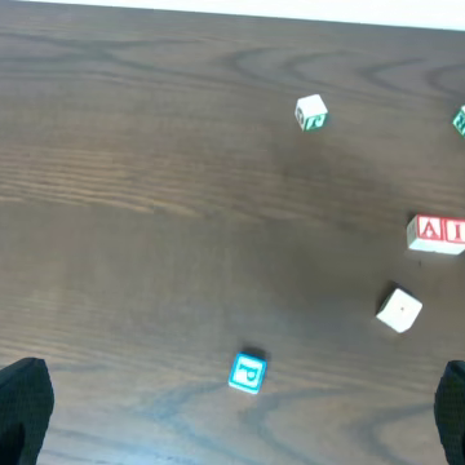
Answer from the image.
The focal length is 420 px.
50 mm of clearance, enough for the cube located at (311,111)? Return a boolean.

true

how wide would u say the white block located at (398,314) is

34 mm

camera to the cube located at (311,111) distance pls

530 mm

